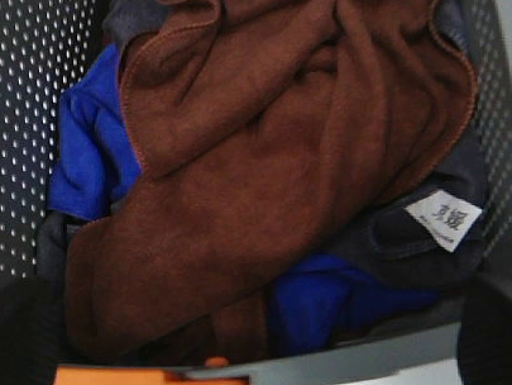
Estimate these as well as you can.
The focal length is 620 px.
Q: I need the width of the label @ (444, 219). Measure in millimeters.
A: 28 millimeters.
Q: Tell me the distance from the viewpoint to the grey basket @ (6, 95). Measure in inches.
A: 13.3 inches.
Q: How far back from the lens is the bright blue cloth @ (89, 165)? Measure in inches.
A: 14.5 inches.
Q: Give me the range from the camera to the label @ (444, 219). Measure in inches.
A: 12.6 inches.
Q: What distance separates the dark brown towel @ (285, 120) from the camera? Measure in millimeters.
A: 321 millimeters.
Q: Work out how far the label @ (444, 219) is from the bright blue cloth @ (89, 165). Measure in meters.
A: 0.203 meters.
